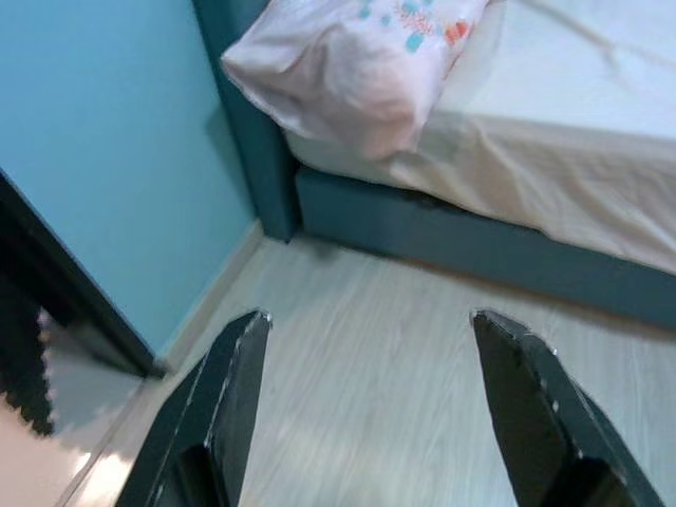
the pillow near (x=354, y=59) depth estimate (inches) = 26.0
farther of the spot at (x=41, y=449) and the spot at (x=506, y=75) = spot at (x=41, y=449)
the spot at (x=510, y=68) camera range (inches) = 30.0
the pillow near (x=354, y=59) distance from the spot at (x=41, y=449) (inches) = 38.5
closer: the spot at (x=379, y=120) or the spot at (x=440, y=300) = spot at (x=379, y=120)
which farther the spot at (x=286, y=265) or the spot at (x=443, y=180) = spot at (x=286, y=265)
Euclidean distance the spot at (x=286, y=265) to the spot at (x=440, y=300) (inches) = 15.3
